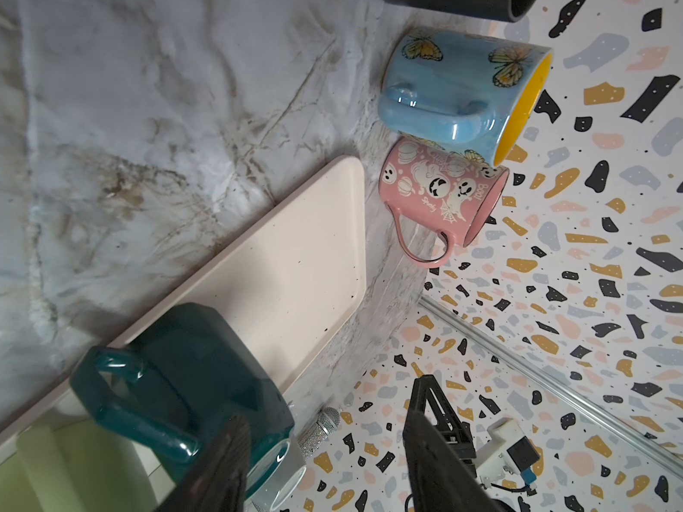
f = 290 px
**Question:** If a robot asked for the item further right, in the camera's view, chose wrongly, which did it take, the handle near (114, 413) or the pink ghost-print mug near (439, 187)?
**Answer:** the handle

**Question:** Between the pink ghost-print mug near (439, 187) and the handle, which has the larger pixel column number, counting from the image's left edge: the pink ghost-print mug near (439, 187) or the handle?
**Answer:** the pink ghost-print mug

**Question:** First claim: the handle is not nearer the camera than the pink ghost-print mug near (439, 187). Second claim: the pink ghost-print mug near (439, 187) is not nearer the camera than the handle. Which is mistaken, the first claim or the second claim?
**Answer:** the first claim

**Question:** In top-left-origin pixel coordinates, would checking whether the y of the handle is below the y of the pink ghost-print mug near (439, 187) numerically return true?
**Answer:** no

